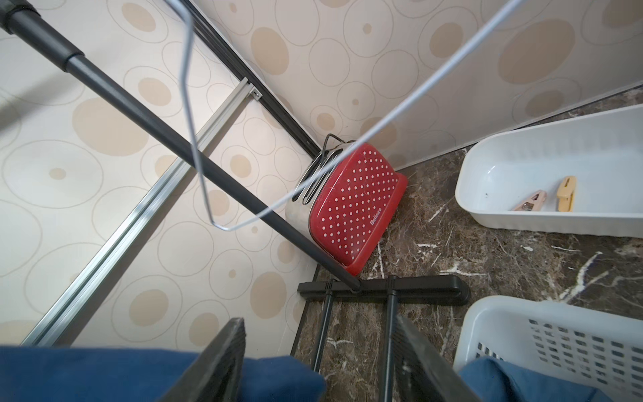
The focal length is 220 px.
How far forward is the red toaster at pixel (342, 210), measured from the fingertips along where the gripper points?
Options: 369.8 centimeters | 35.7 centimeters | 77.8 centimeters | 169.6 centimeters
35.7 centimeters
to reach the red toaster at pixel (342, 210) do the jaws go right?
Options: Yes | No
Yes
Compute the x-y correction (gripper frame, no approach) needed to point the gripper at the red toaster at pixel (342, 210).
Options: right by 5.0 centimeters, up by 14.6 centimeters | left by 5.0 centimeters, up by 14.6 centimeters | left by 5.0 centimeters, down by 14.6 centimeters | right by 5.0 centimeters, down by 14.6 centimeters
right by 5.0 centimeters, down by 14.6 centimeters
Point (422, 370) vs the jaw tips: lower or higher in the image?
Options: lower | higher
lower
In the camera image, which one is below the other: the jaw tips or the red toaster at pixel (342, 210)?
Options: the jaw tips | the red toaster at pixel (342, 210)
the jaw tips
